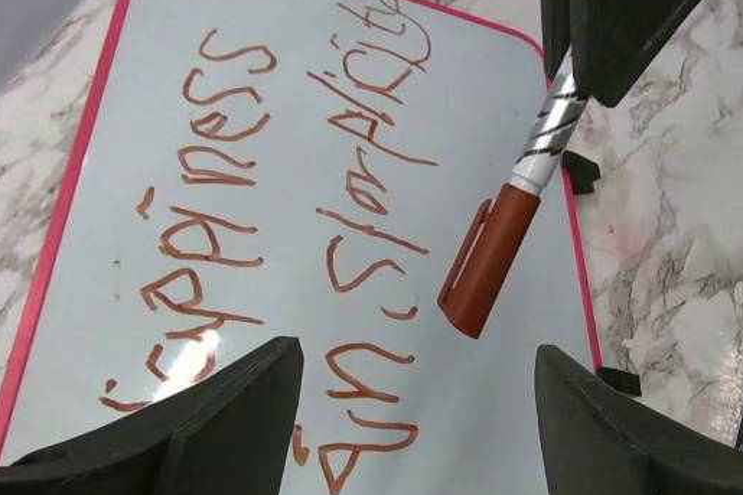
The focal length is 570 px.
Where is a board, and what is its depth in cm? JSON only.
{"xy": [302, 129], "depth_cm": 31.1}
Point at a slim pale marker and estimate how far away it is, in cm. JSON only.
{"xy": [481, 267], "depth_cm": 14.8}
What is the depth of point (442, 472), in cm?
26.0
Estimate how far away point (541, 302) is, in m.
0.33
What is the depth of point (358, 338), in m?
0.27
